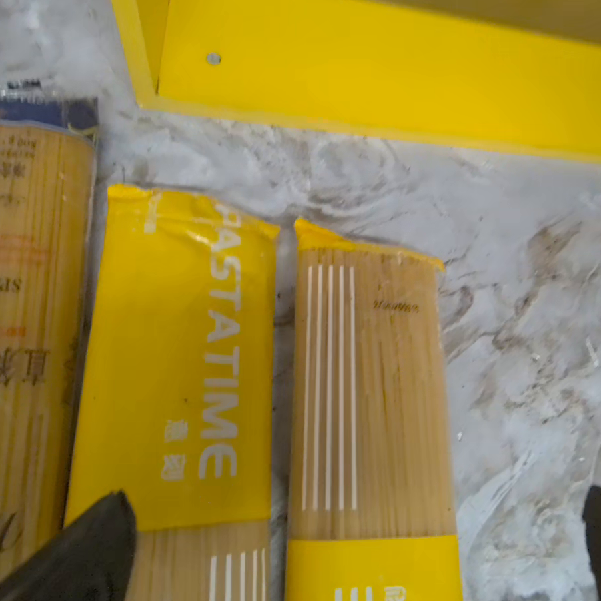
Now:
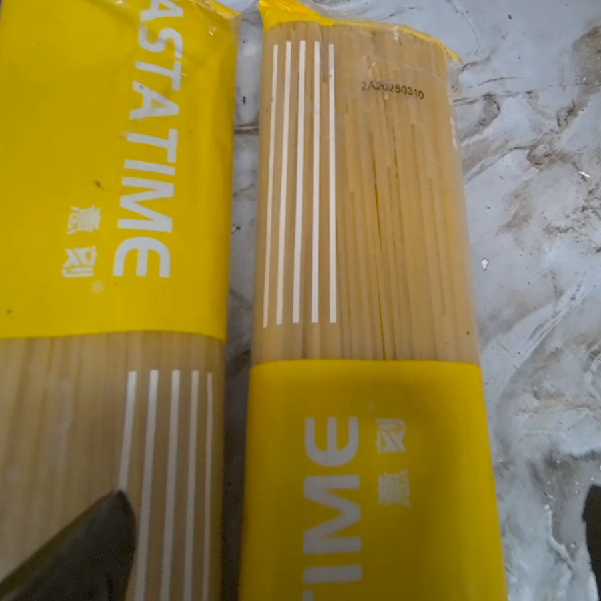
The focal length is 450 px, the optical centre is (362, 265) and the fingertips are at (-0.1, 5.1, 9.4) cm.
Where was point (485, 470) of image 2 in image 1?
out of view
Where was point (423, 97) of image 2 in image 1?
[418, 311]
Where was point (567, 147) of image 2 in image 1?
[522, 332]
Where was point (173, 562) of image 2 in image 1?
out of view
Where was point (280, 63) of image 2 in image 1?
[313, 284]
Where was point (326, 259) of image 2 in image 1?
[349, 454]
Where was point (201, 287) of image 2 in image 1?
[258, 480]
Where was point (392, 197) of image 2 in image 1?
[396, 398]
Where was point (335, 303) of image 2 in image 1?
[355, 493]
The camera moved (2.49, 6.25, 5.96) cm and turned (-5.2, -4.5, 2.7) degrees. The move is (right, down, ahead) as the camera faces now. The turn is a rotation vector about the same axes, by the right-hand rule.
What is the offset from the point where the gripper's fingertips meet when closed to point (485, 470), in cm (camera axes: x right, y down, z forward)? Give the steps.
In image 1: out of view, so can't triangulate
Estimated depth ≈ 13.9 cm
Right of the camera ≈ 3.8 cm
Down from the camera ≈ 5.9 cm
Offset = (right, down, depth) − fingertips = (3.8, 5.9, 13.9) − (-0.1, 5.1, 9.4) = (3.9, 0.8, 4.5) cm
If I closed now, would that point be between the fingertips? no
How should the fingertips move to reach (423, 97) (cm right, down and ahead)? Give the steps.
In image 1: (418, 311)
Lens distortion: small, but non-square pixels can throw off triangulation
Estimated depth ≈ 17.9 cm
Right of the camera ≈ 2.4 cm
Down from the camera ≈ -6.3 cm
Offset = (right, down, depth) − fingertips = (2.4, -6.3, 17.9) − (-0.1, 5.1, 9.4) = (2.5, -11.4, 8.5) cm
If I closed now, would that point be between the fingertips? no
